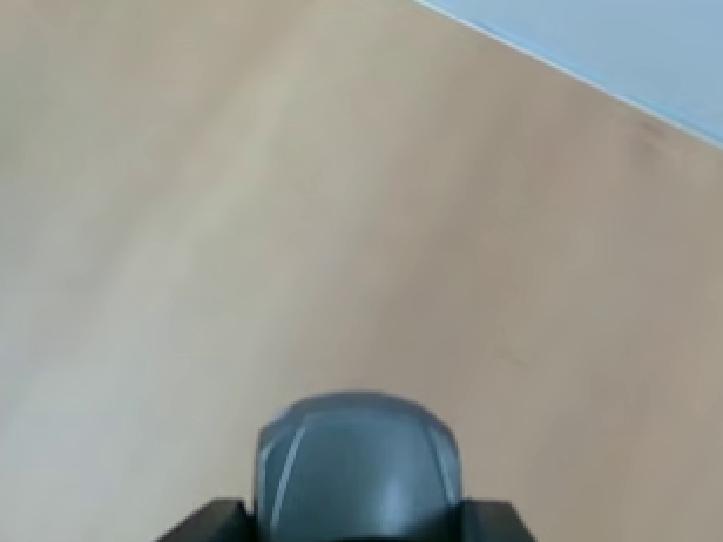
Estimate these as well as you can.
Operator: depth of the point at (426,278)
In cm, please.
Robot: 30.6
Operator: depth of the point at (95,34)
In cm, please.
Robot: 34.6
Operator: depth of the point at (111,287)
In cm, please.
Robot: 31.3
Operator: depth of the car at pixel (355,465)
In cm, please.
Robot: 11.1
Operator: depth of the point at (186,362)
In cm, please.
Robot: 30.3
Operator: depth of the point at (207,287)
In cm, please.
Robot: 31.1
